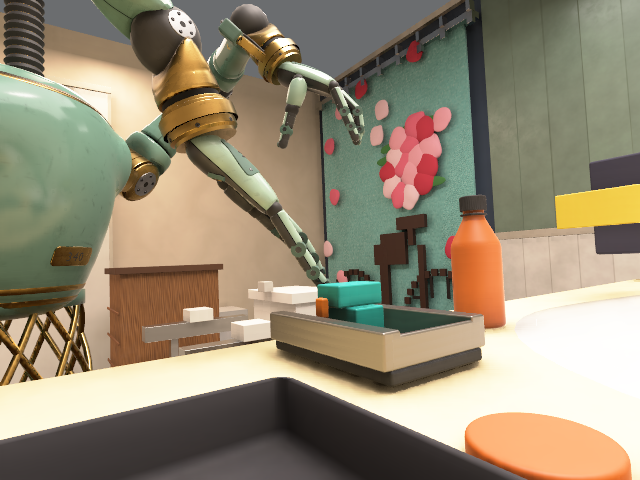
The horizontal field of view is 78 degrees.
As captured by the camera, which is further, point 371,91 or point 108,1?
point 371,91

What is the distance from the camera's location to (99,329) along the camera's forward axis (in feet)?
7.91

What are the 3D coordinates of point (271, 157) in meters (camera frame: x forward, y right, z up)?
(3.264, -0.404, 0.687)

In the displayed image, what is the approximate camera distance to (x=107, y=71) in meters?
2.60

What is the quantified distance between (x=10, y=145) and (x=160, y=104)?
229 mm

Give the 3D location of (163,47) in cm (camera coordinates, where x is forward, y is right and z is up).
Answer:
(30.9, -12.3, 15.2)

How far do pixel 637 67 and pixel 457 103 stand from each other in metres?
0.84

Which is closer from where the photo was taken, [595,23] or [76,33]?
[595,23]

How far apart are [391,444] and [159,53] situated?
322 mm

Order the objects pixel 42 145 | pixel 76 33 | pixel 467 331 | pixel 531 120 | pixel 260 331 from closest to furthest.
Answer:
pixel 467 331 → pixel 42 145 → pixel 260 331 → pixel 531 120 → pixel 76 33

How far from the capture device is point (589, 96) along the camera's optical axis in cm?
178.7

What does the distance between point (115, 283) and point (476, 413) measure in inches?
76.90

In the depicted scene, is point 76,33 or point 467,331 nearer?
point 467,331

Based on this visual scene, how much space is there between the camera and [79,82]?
242.3 cm

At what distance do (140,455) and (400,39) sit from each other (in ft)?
9.94

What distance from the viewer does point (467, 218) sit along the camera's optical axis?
0.43 m

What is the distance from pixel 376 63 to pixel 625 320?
2.78 meters

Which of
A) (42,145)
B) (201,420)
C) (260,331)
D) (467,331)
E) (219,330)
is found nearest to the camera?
(201,420)

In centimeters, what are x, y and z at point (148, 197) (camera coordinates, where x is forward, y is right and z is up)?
(269.2, -117.7, 29.2)

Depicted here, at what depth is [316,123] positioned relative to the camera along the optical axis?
355.3cm

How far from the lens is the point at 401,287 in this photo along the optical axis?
2651 mm

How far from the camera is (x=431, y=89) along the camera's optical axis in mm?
2440

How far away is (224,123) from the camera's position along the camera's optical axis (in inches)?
12.62
